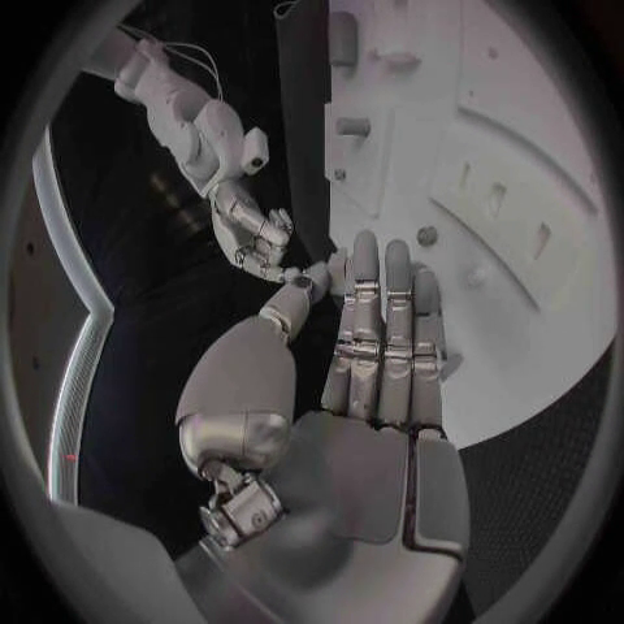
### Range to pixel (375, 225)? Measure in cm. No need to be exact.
22 centimetres.

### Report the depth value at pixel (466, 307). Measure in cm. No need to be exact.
12 centimetres.

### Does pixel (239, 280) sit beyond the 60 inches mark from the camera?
Nope.

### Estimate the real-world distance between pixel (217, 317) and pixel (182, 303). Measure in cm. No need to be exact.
36 centimetres.

